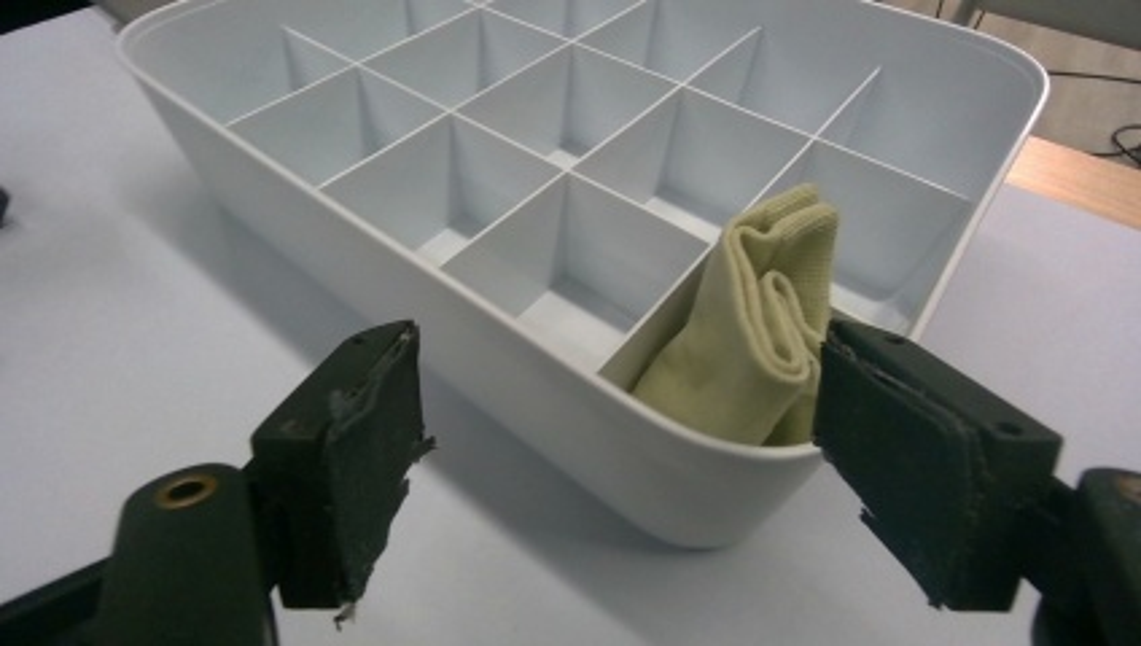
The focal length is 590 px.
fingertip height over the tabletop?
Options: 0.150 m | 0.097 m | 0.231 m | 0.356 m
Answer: 0.097 m
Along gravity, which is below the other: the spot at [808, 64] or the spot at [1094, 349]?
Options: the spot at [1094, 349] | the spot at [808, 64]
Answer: the spot at [1094, 349]
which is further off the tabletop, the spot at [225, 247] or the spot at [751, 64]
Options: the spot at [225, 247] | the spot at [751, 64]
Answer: the spot at [751, 64]
